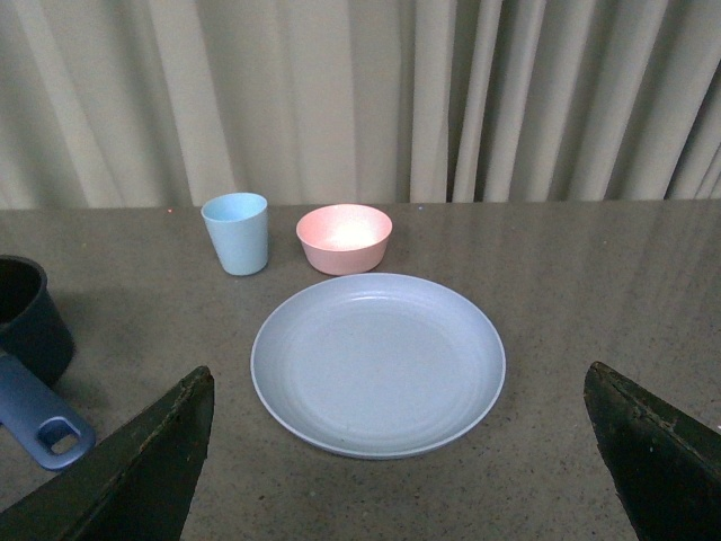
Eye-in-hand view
Which is more close to camera, the plate at column 377, row 363 or the spot at column 640, row 508?
(1) the plate at column 377, row 363 (2) the spot at column 640, row 508
Answer: 2
What's the depth of the spot at column 425, row 408 in this frame?
(1) 24.2cm (2) 37.5cm
Answer: 2
Distance, the spot at column 566, row 364 to the plate at column 377, row 363?
(1) 74.1cm (2) 17.8cm (3) 8.7cm (4) 36.3cm
Answer: 2
At what distance from the camera does the spot at column 461, row 462 appear?
(1) 11.6cm (2) 23.6cm (3) 16.5cm (4) 33.8cm
Answer: 4
